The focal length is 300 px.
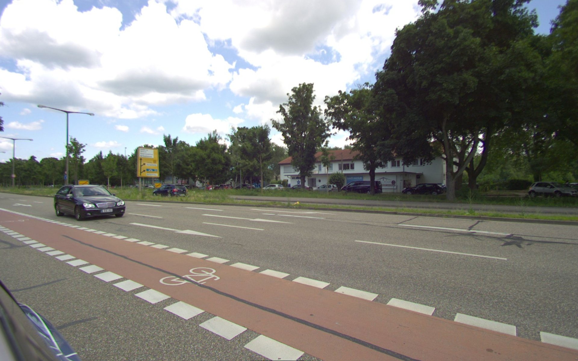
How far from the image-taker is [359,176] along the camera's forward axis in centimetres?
4954

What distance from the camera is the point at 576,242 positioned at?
6.80m

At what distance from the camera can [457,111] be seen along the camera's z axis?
69.1 ft

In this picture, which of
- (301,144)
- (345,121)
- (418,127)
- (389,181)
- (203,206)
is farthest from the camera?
(389,181)

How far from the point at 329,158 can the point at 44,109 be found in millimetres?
32835

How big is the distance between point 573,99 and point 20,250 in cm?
2761

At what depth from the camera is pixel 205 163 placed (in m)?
40.1

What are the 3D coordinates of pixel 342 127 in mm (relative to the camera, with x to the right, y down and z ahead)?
(6889, -6093, 35836)

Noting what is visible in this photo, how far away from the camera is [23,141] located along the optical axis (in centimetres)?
5860

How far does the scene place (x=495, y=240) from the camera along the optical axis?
6999mm

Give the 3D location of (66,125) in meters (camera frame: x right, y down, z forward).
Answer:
(-25.95, -6.25, 35.83)

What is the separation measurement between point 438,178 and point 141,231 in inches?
1959

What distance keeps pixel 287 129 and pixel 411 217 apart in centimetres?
3072

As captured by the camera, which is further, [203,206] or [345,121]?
[345,121]

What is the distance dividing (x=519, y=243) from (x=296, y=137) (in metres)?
34.1

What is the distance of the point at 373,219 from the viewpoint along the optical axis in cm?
1112

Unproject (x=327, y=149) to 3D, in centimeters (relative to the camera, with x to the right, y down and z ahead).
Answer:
(418, -281, 2903)

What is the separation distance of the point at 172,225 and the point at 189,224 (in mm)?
598

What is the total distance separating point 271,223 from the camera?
10528 millimetres

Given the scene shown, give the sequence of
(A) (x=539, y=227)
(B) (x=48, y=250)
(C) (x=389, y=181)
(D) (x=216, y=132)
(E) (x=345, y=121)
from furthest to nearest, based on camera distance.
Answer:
1. (D) (x=216, y=132)
2. (C) (x=389, y=181)
3. (E) (x=345, y=121)
4. (A) (x=539, y=227)
5. (B) (x=48, y=250)

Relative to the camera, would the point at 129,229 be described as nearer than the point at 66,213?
Yes

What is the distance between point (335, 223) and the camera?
408 inches

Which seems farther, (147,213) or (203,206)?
(203,206)
